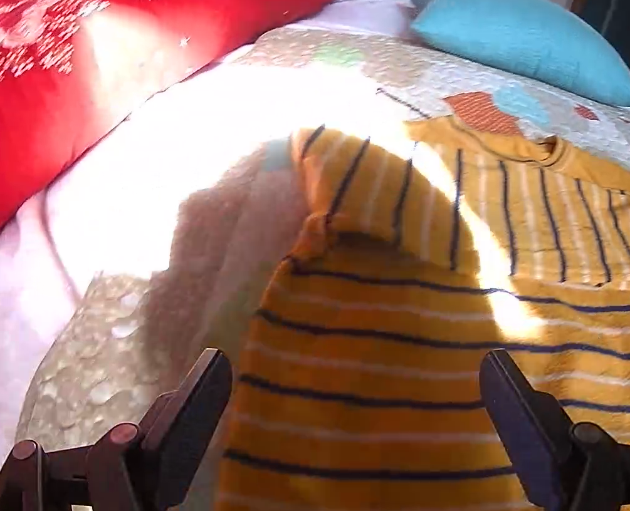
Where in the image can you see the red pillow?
(47, 81)
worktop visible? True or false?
false
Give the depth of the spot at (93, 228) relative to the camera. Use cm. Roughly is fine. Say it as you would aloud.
twenty-eight centimetres
